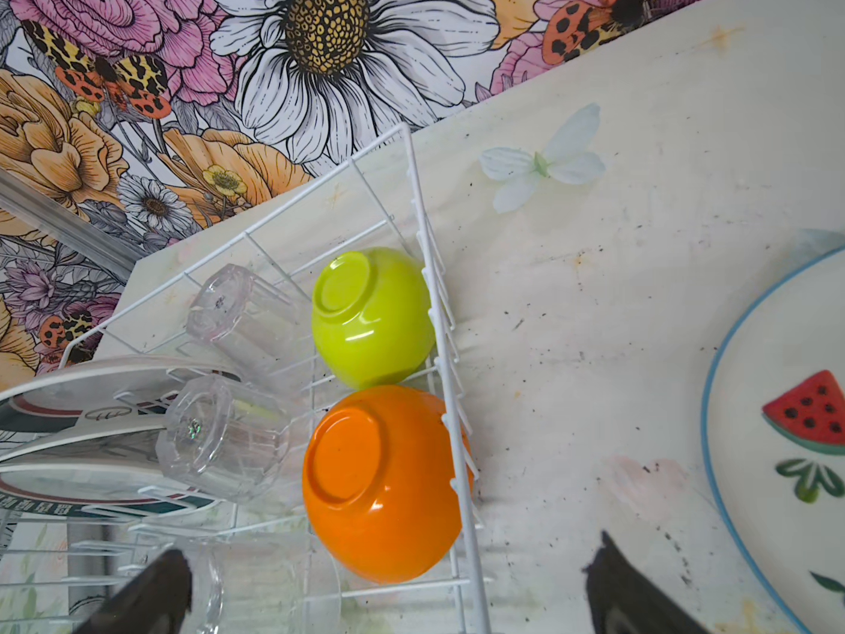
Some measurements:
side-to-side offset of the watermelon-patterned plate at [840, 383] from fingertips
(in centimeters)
right by 21.2 centimeters
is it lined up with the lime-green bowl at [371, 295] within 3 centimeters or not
yes
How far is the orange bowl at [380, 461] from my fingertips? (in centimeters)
12.5 centimeters
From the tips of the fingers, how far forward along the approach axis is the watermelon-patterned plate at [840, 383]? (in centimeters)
9.5 centimeters
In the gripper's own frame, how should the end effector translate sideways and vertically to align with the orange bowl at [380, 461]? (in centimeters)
left by 0.1 centimeters; down by 6.5 centimeters
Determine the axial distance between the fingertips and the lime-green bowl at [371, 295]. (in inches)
7.9 inches
